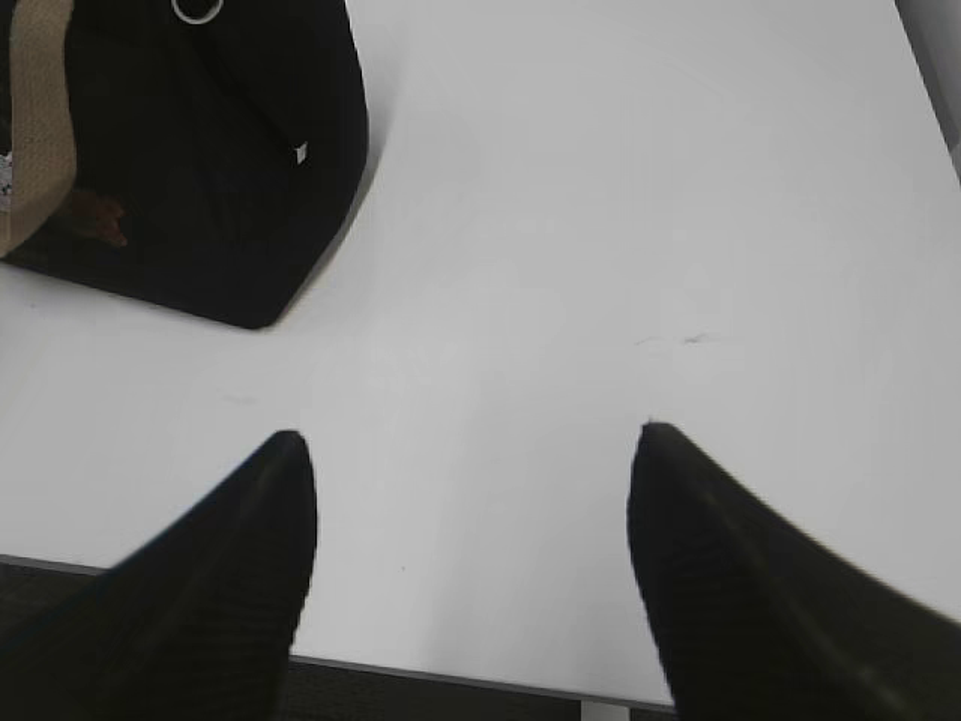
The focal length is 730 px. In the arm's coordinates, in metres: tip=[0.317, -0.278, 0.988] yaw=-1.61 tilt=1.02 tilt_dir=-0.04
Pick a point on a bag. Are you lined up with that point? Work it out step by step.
Bag: at (195, 149)
Spot straight below the gripper: (465, 703)
Gap right in the image: about -0.119 m
Gap up in the image: about 0.207 m
Image right, in the arm's axes = (cos(yaw), sin(yaw)) = (cos(-1.61), sin(-1.61)) = (-0.039, -0.999)
Image up, in the arm's axes = (-sin(yaw), cos(yaw)) = (0.999, -0.039)
Move = gap right * image right + gap up * image up = -0.119 * (-0.039, -0.999) + 0.207 * (0.999, -0.039) = (0.211, 0.111) m
Target = tip + move = (0.317, -0.278) + (0.211, 0.111) = (0.528, -0.167) m
Distance to move = sqrt(0.211^2 + 0.111^2) = 0.238 m
Lined up (within 0.02 m)? 0.238 >= 0.02, so no
